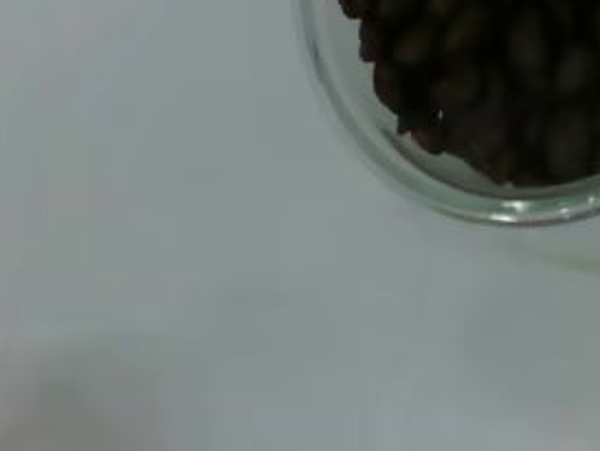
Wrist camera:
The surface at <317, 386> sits 12.1in from the camera.
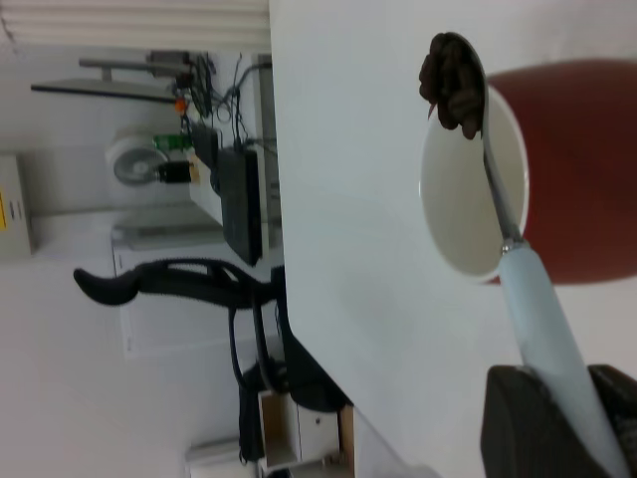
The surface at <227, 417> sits 129.2in from the camera.
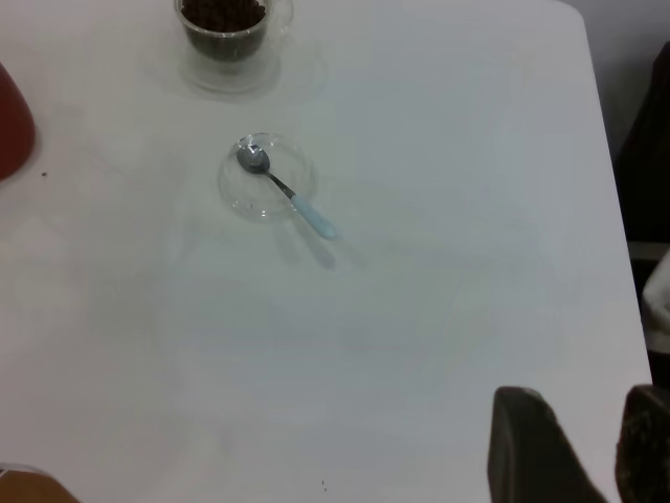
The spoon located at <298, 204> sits 21.7in from the camera.
